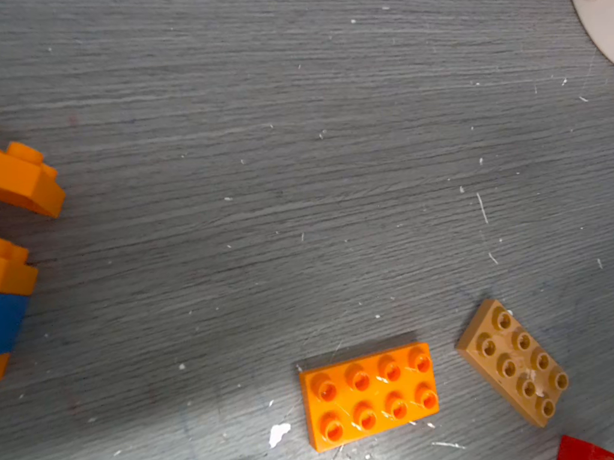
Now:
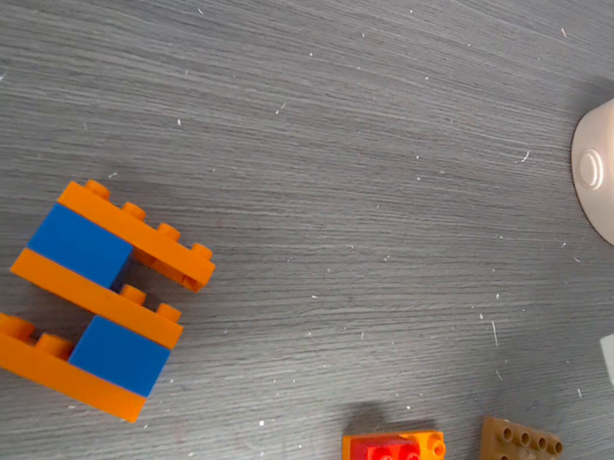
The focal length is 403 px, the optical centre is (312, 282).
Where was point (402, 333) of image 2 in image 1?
[357, 226]
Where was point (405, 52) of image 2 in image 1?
out of view
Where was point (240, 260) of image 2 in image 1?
[114, 166]
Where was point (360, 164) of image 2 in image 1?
[267, 12]
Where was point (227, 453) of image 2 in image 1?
[141, 409]
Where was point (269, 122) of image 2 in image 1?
out of view
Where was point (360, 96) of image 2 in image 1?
out of view
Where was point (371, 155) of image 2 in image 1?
out of view
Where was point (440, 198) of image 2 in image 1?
[388, 43]
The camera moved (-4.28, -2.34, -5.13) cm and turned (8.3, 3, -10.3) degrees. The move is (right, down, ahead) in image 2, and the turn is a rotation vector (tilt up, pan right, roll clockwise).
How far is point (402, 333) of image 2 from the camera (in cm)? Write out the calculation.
Same point in image 1: (357, 226)
Lens distortion: small
With the camera's turn undone = (357, 226) rotated by (-8.3, -3, 10.3) degrees = (339, 291)
Parallax in x = 339 − 402 = -63 px
Pixels from centre = 339 − 312 = 27 px
Depth = (focal length × move right − pixels from centre × move ahead) / parallax = (403 × (-4.28) − 27 × (-5.13)) / (-63) = (-1724.84 − (-138.51)) / (-63) = -1586.33 / (-63) = 25.2 cm
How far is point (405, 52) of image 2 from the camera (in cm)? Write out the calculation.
Same point in image 1: out of view, so can't triangulate
Depth ≈ 28.3 cm
